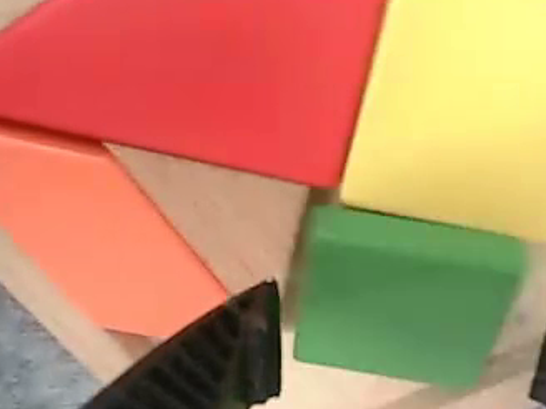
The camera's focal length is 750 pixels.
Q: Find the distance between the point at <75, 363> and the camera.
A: 6.4 inches.
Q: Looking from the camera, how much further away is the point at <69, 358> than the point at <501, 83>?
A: 1.8 inches.
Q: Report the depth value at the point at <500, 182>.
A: 5.0 inches.
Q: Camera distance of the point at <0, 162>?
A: 5.2 inches.
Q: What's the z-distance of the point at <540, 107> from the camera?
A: 4.7 inches.
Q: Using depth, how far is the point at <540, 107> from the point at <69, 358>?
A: 4.2 inches.
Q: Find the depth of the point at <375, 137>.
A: 4.9 inches.
